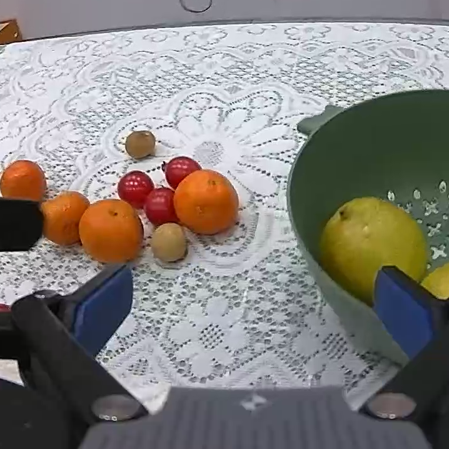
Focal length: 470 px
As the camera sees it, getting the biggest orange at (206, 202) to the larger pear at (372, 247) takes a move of 0.094 metres to the right, 0.017 metres down and 0.086 metres back.
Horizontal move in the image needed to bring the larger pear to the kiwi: left.
